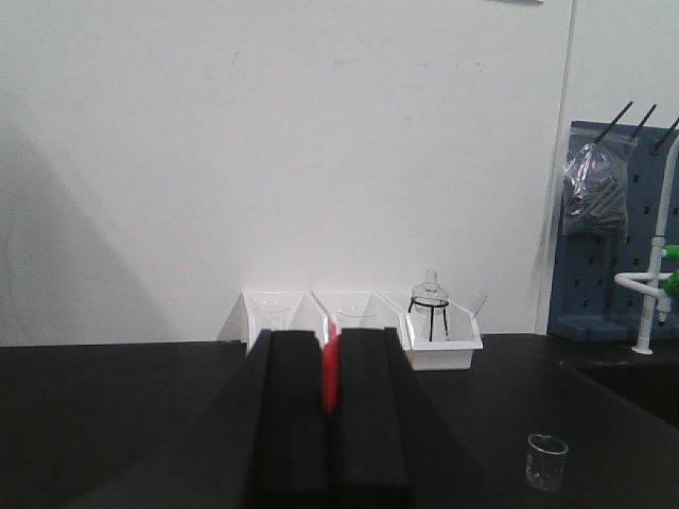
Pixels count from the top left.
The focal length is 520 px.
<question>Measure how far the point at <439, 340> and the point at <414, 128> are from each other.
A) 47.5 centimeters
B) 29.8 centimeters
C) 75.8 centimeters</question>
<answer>A) 47.5 centimeters</answer>
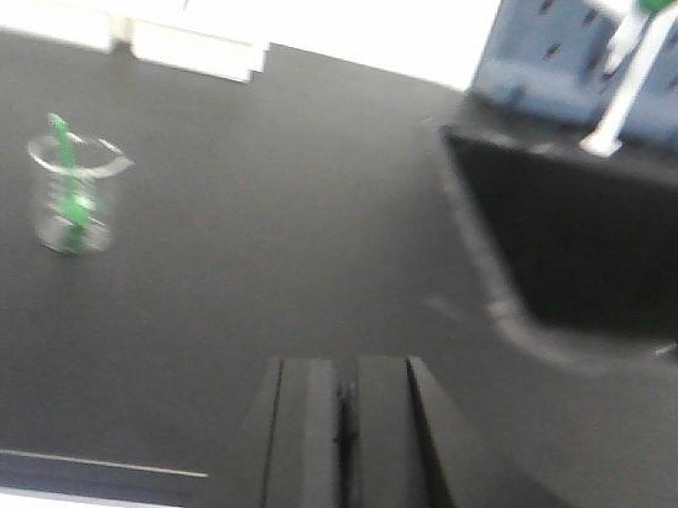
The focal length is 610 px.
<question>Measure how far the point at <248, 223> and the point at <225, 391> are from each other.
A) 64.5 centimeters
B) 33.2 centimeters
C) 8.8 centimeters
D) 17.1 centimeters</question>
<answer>D) 17.1 centimeters</answer>
